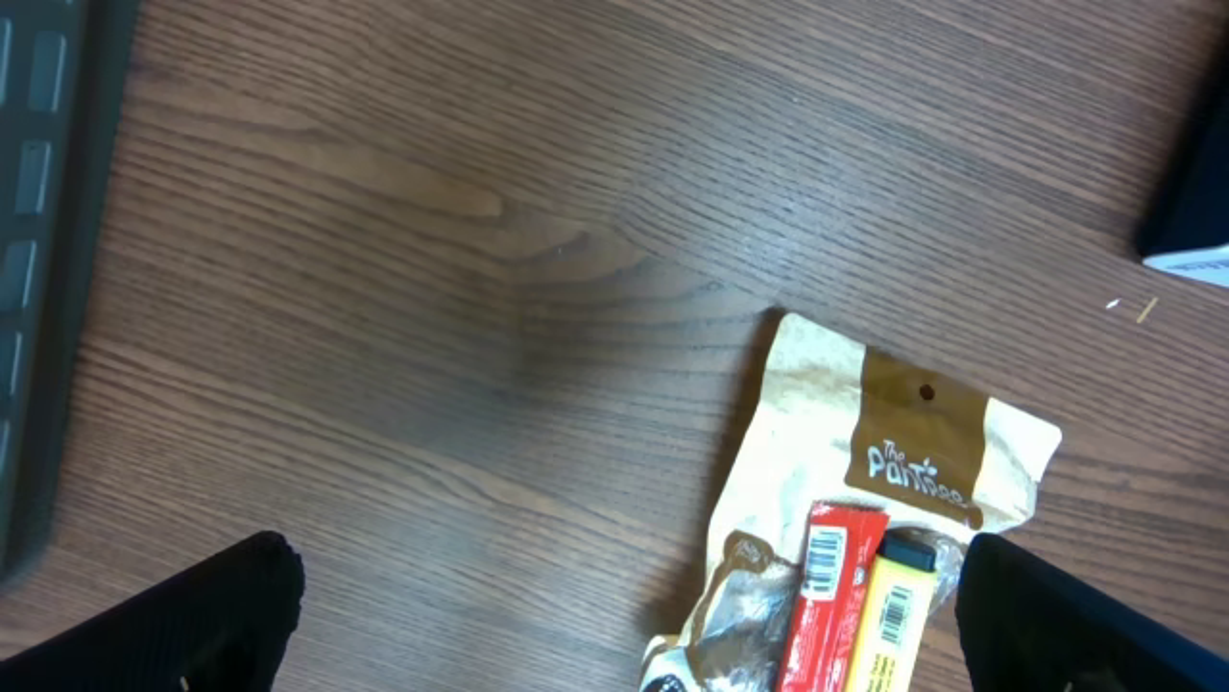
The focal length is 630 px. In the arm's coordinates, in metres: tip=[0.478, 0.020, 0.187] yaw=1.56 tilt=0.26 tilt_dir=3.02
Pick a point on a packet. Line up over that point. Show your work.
Packet: at (880, 439)
Where the gripper would land: (602, 338)
Offset right in the image ≈ 0.117 m
Offset up in the image ≈ -0.036 m
Image right, in the arm's axes = (cos(yaw), sin(yaw)) = (cos(1.56), sin(1.56)) = (0.011, 1.000)
Image up, in the arm's axes = (-sin(yaw), cos(yaw)) = (-1.000, 0.011)
Move = offset right × image right + offset up × image up = 0.117 × (0.011, 1.000) + (-0.036) × (-1.000, 0.011) = (0.037, 0.117) m
New position = tip + move = (0.478, 0.020) + (0.037, 0.117) = (0.515, 0.137) m
Length of the move = √(0.037² + 0.117²) = 0.123 m
Lined up already (within 0.02 m)? 0.123 ≥ 0.02, so no
